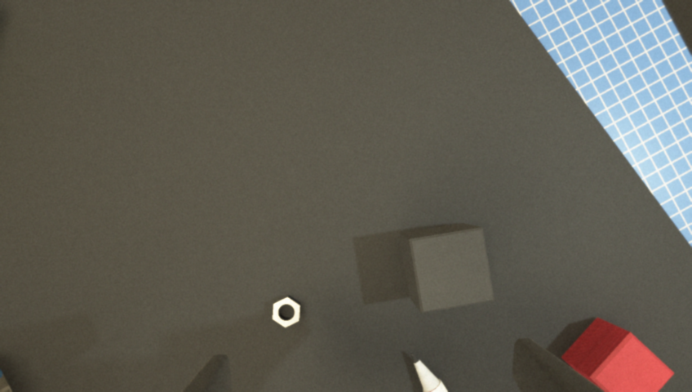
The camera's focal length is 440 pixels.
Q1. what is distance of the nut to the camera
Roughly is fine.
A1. 219 mm

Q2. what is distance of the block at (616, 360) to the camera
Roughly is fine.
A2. 199 mm

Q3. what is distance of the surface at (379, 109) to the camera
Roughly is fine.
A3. 225 mm

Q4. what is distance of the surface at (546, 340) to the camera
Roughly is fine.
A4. 227 mm

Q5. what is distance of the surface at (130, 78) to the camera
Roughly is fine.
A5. 223 mm

